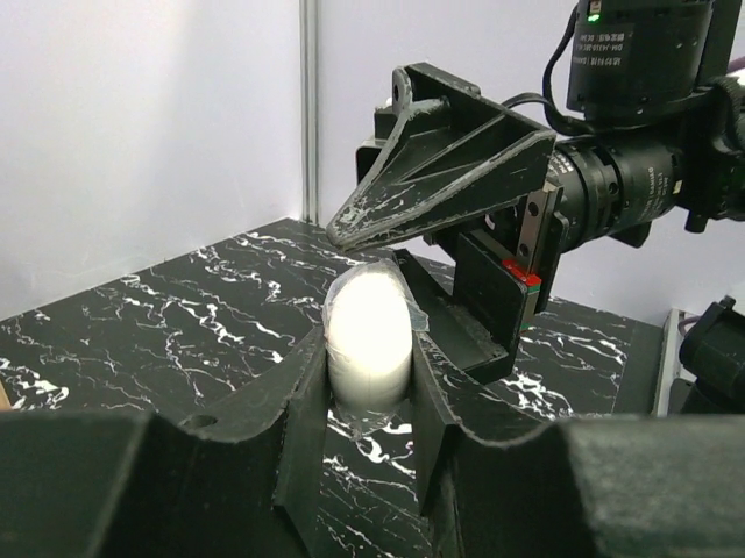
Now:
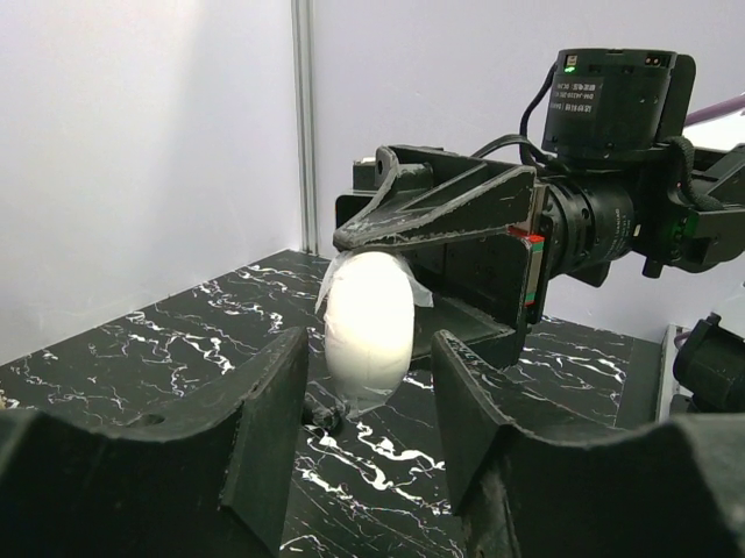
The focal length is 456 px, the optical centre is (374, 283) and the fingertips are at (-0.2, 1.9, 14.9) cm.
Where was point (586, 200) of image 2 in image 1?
[612, 162]
